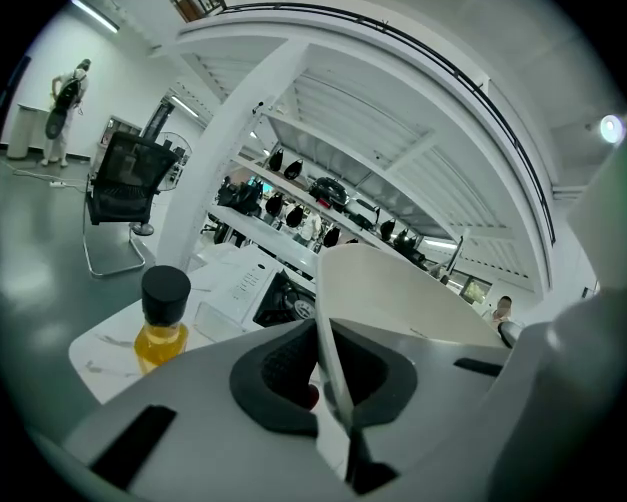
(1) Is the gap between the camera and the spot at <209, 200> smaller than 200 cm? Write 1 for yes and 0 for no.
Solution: 1
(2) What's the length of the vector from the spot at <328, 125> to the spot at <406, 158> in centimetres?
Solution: 151 cm
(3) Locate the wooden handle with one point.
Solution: not visible
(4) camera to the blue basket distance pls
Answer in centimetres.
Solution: not visible
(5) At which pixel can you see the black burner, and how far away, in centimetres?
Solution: <285, 301>, 35 cm
